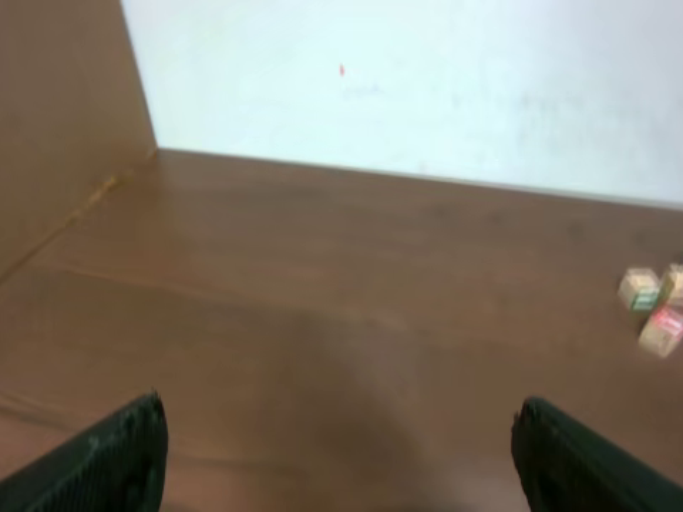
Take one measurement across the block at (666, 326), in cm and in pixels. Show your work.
True span ≈ 4.8 cm
Opposite edges: (651, 350), (677, 312)
Span in the image = √((677 - 651)² + (350 - 312)²) = 46 px
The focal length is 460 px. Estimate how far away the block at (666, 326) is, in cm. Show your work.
Distance = focal length · true span / span in the image = 460 · 4.8 / 46 = 48.0 cm
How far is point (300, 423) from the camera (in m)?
0.425
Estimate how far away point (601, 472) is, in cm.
6.5
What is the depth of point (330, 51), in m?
0.672
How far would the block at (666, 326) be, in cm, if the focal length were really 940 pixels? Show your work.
Distance = focal length · true span / span in the image = 940 · 4.8 / 46 = 98.1 cm
